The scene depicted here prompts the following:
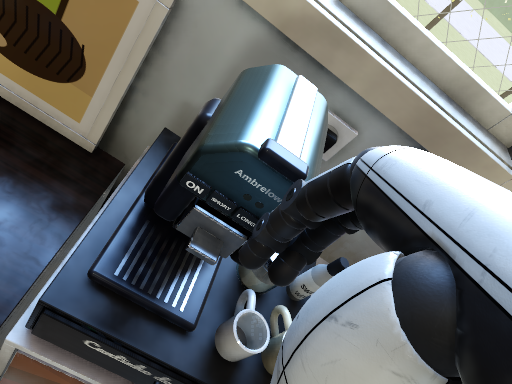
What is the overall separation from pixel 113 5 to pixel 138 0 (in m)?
0.041

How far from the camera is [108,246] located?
0.459 m

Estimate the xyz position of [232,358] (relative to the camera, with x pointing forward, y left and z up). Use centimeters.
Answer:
(47.0, 2.9, -20.2)

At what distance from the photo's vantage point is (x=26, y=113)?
2.298ft

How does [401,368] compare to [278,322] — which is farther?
[278,322]

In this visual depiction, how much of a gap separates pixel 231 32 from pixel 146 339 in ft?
1.500

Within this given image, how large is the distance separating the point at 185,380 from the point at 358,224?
1.106 feet

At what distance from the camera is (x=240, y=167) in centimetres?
29.6

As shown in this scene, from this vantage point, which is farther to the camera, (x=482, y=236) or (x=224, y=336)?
(x=224, y=336)

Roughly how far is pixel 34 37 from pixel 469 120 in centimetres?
72.7

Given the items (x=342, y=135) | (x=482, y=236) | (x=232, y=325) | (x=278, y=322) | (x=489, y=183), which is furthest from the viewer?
(x=342, y=135)

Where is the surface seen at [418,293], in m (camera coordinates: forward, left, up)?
(0.093, -0.039, -0.024)

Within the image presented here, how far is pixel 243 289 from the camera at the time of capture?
55.2 centimetres

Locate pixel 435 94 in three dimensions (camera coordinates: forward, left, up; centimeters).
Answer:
(62.1, -28.7, 15.6)

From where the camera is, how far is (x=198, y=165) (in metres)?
0.306

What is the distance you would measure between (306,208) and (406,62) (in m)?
0.514

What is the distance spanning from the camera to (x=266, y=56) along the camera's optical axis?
61.9 cm

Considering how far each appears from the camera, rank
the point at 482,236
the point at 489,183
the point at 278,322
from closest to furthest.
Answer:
1. the point at 482,236
2. the point at 489,183
3. the point at 278,322

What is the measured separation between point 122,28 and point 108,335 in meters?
0.450

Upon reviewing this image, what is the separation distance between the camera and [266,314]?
0.552m

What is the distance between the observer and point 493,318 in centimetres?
7.8

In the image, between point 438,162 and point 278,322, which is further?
point 278,322

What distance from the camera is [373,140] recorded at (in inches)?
26.62
